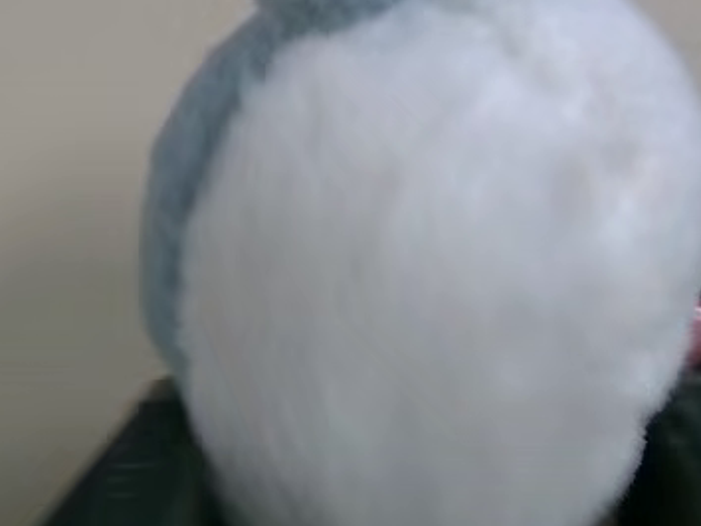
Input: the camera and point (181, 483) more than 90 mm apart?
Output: no
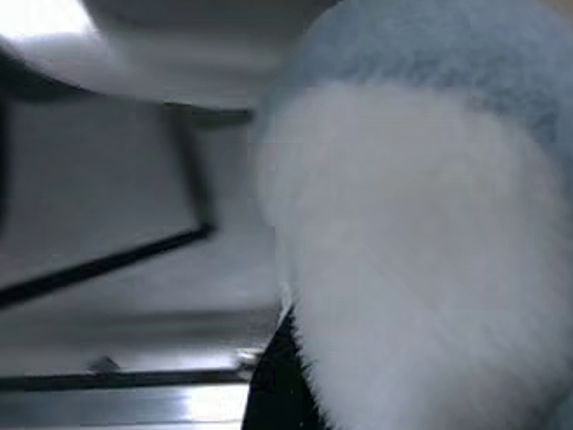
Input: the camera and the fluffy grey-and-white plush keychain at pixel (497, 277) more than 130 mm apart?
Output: no
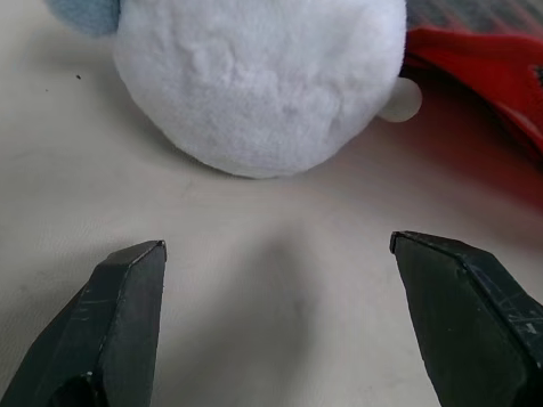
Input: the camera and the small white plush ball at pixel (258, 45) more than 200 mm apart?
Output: no
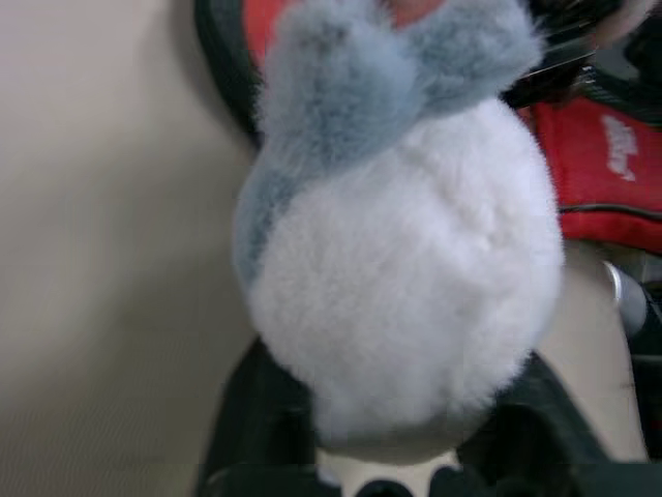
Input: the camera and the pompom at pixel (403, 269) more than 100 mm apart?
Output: no
